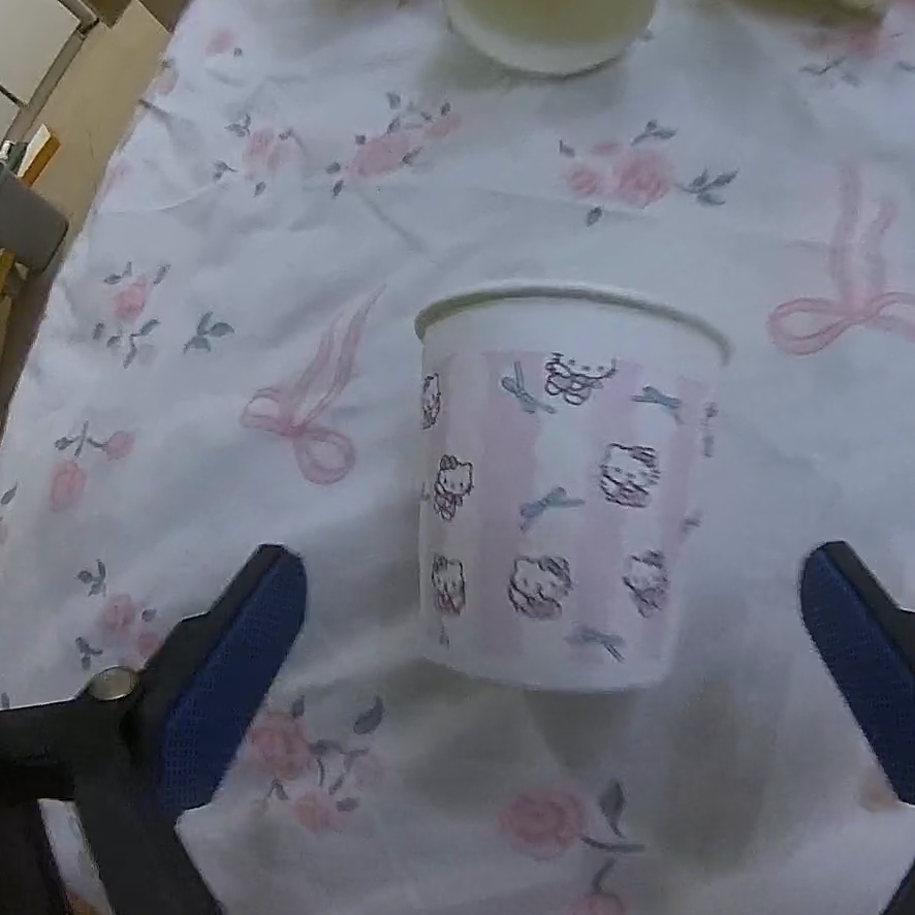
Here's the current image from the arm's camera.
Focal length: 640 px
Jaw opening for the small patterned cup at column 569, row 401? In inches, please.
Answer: 2.0
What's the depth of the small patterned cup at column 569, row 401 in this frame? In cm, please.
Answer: 10.8
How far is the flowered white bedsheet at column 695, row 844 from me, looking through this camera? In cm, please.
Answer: 11.6
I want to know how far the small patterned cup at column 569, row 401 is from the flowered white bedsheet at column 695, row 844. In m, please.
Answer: 0.110
